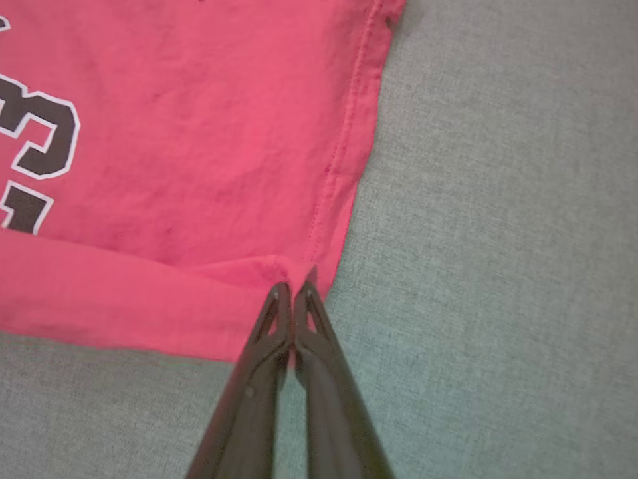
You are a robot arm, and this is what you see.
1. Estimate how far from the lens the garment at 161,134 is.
16.1cm
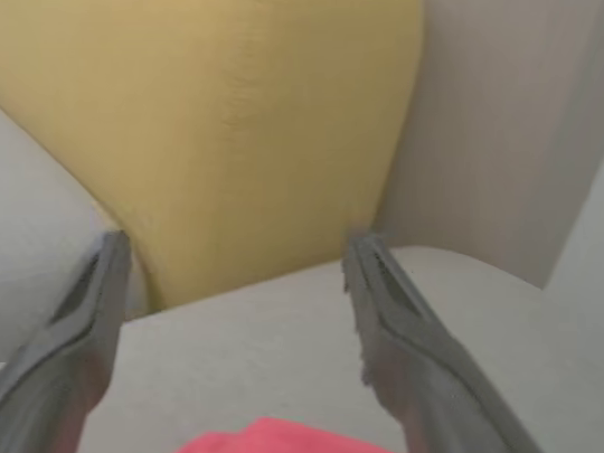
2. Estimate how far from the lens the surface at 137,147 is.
59.8cm
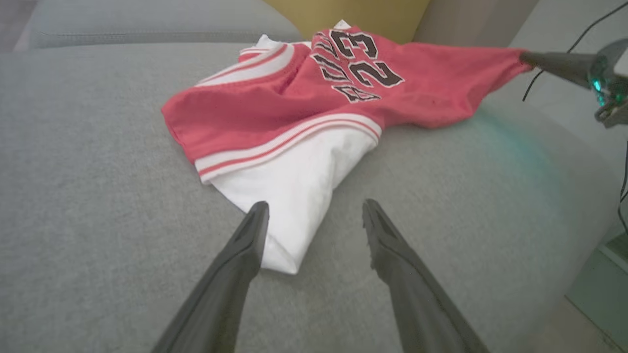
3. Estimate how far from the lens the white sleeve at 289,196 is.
14.7cm
